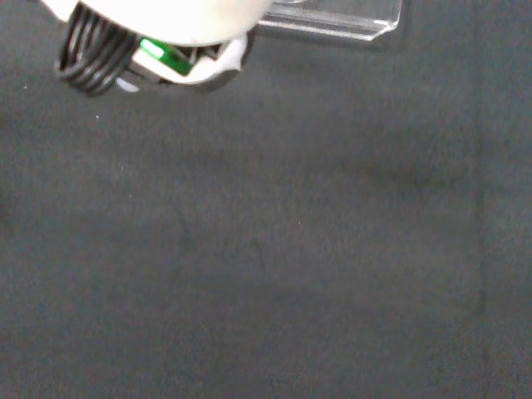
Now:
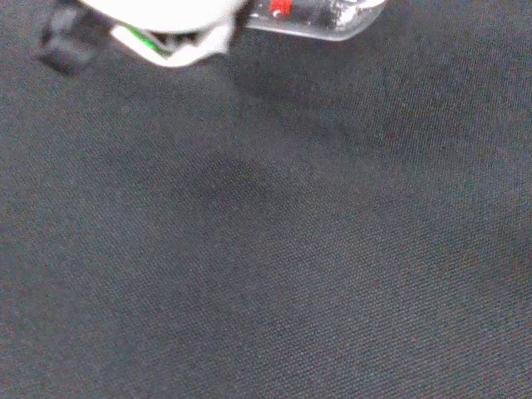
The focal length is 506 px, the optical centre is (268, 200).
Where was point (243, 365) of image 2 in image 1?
out of view
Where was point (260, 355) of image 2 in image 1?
out of view
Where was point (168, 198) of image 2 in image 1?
[132, 308]
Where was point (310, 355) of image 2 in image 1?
out of view
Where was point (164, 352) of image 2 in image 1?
out of view
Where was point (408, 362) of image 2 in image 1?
out of view
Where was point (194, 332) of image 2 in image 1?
out of view
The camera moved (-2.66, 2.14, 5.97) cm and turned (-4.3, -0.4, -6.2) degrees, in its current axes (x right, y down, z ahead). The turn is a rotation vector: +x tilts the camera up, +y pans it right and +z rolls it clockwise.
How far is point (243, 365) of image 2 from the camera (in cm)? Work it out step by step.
Match in image 1: out of view, so can't triangulate
Estimated depth ≈ 11.9 cm
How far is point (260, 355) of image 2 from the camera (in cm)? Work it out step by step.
Match in image 1: out of view, so can't triangulate
Estimated depth ≈ 12.0 cm
